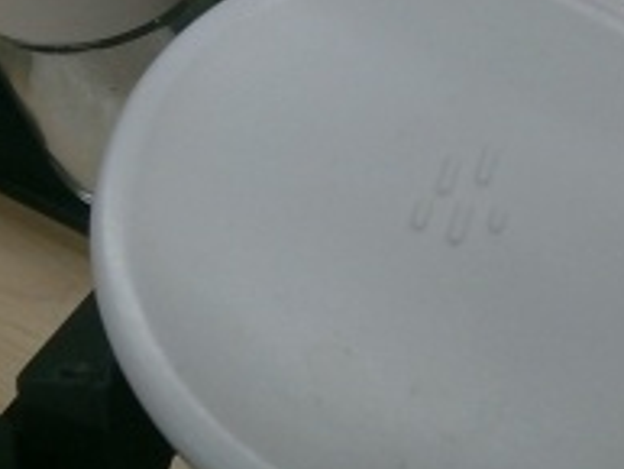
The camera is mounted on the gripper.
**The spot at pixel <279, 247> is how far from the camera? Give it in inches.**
About 2.7 inches.

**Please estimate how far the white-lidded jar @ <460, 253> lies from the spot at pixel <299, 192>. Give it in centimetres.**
Approximately 1.7 centimetres.

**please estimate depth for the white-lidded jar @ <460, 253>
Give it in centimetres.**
Depth: 6.7 centimetres.

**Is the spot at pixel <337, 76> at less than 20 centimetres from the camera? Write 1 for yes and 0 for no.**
1

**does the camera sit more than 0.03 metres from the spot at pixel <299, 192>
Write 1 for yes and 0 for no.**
1

